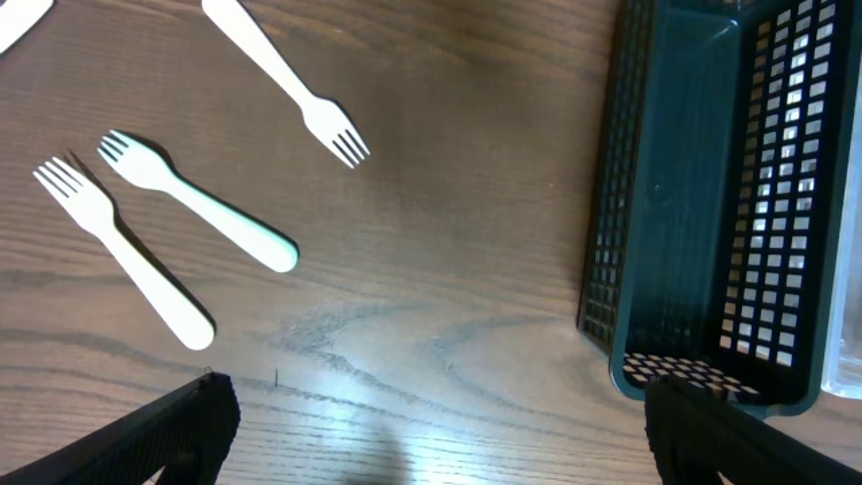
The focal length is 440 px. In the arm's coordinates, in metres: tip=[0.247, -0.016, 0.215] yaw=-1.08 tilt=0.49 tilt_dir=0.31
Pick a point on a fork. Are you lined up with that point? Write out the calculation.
Fork: pixel (76, 193)
Spot straight below the gripper: (404, 296)
Gap right in the picture ≈ -0.229 m
Gap up in the picture ≈ 0.072 m
Picture right, in the arm's axes = (cos(yaw), sin(yaw)) = (cos(-1.08), sin(-1.08)) = (0.471, -0.882)
Picture up, in the arm's axes = (-sin(yaw), cos(yaw)) = (0.882, 0.471)
Move = gap right * picture right + gap up * picture up = -0.229 * (0.471, -0.882) + 0.072 * (0.882, 0.471) = (-0.044, 0.236) m
New position = tip + move = (0.247, -0.016) + (-0.044, 0.236) = (0.203, 0.220) m
Distance to move = sqrt((-0.044)^2 + 0.236^2) = 0.240 m
Lined up (within 0.02 m)? 0.240 >= 0.02, so no
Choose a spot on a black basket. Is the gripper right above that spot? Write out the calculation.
Black basket: pixel (725, 152)
Spot straight below the gripper: (404, 296)
Gap right in the picture ≈ 0.249 m
Gap up in the picture ≈ 0.112 m
Picture right, in the arm's axes = (cos(yaw), sin(yaw)) = (cos(-1.08), sin(-1.08)) = (0.471, -0.882)
Picture up, in the arm's axes = (-sin(yaw), cos(yaw)) = (0.882, 0.471)
Move = gap right * picture right + gap up * picture up = 0.249 * (0.471, -0.882) + 0.112 * (0.882, 0.471) = (0.216, -0.167) m
New position = tip + move = (0.247, -0.016) + (0.216, -0.167) = (0.463, -0.183) m
Distance to move = sqrt(0.216^2 + (-0.167)^2) = 0.273 m
Lined up (within 0.02 m)? 0.273 >= 0.02, so no
